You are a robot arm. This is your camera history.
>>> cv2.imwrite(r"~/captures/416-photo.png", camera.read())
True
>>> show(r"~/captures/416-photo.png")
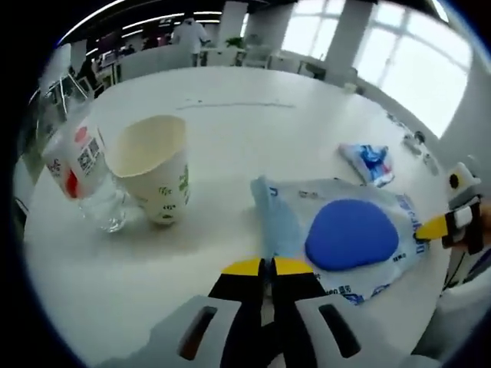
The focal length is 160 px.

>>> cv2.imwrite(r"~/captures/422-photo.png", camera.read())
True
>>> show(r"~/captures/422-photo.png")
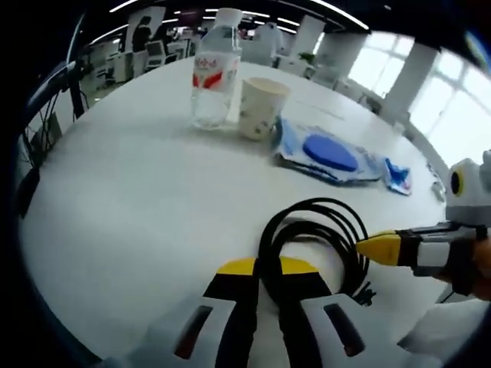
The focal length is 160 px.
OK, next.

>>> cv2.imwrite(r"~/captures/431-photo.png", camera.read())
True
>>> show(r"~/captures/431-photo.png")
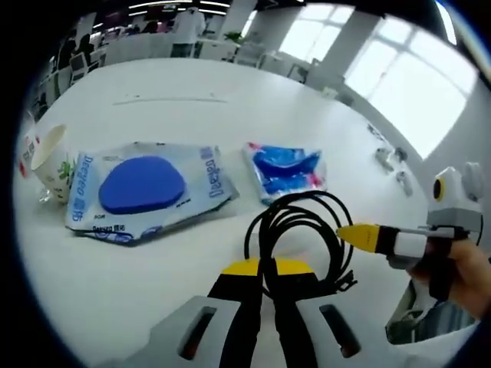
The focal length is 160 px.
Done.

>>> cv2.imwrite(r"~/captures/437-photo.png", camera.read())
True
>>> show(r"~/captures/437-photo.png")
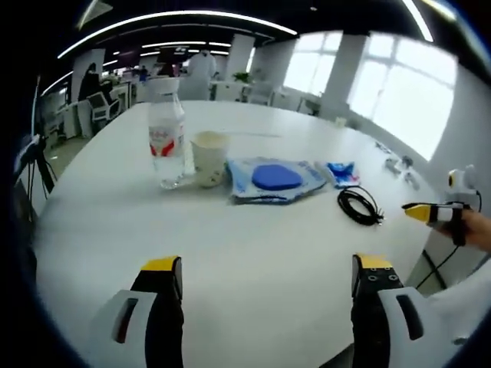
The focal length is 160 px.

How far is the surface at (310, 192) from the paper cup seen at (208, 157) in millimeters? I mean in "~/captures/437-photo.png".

213

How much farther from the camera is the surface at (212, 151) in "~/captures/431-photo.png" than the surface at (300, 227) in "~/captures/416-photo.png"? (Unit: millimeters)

67

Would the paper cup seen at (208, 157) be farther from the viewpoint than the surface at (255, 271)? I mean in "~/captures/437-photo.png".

Yep.

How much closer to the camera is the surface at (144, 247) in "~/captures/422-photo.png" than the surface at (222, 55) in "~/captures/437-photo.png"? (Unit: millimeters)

3816

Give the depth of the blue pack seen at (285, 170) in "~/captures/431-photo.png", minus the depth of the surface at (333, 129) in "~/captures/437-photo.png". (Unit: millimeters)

-775

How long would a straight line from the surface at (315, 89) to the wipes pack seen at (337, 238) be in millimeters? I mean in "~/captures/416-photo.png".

744

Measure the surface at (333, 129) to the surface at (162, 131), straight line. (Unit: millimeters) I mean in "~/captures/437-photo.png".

1101

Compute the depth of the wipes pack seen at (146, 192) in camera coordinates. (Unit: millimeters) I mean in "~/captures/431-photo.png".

144

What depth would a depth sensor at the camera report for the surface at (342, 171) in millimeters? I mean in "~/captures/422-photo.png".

235

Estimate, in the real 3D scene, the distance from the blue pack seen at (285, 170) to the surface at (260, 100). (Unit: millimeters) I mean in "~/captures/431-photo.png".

311

